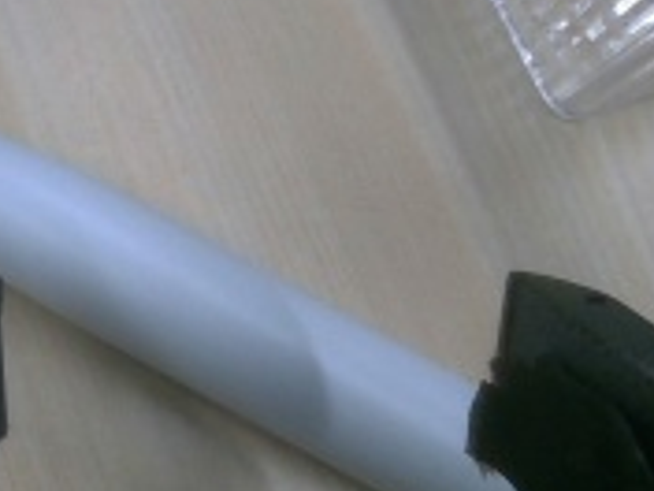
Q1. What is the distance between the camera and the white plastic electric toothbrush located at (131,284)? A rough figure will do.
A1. 0.13 meters

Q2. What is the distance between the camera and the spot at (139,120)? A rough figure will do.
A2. 0.16 meters

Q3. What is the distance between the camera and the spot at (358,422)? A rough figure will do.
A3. 0.14 meters

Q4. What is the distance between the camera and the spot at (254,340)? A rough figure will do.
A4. 0.13 meters

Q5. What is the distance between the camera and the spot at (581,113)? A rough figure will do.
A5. 0.20 meters

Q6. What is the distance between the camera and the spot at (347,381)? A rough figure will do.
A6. 0.14 meters

